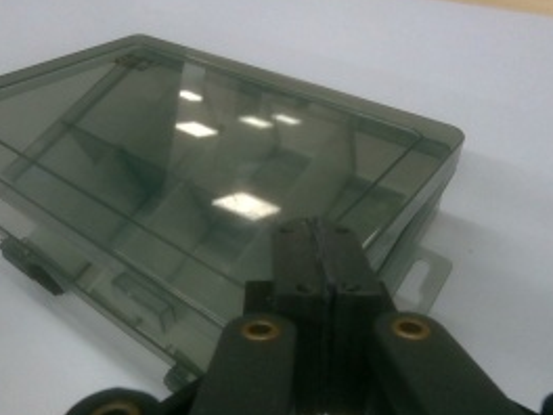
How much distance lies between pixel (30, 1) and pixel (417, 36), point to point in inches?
Roughly 14.3 inches
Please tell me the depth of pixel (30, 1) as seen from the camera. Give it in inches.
Roughly 17.1 inches
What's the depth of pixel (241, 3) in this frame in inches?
Roughly 14.1 inches
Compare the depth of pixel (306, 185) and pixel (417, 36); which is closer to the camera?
Pixel (306, 185)
